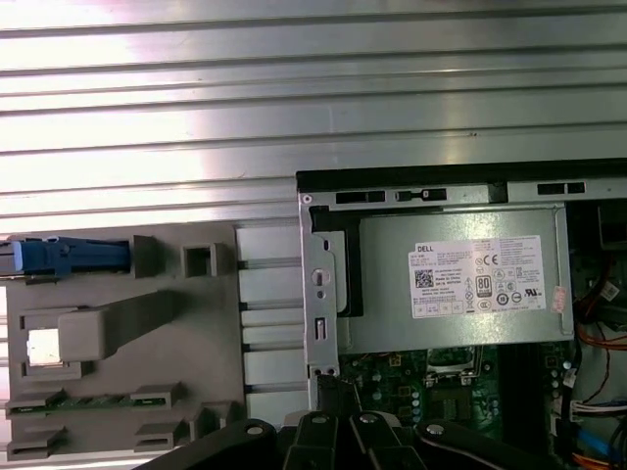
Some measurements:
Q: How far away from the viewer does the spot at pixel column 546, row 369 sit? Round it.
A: 35 centimeters.
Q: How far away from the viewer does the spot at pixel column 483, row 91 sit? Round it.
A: 38 centimeters.
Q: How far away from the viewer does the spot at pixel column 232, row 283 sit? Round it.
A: 37 centimeters.
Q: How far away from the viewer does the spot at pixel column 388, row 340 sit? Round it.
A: 22 centimeters.
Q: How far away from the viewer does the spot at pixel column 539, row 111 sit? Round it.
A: 38 centimeters.
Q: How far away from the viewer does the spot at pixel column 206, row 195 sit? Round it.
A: 37 centimeters.
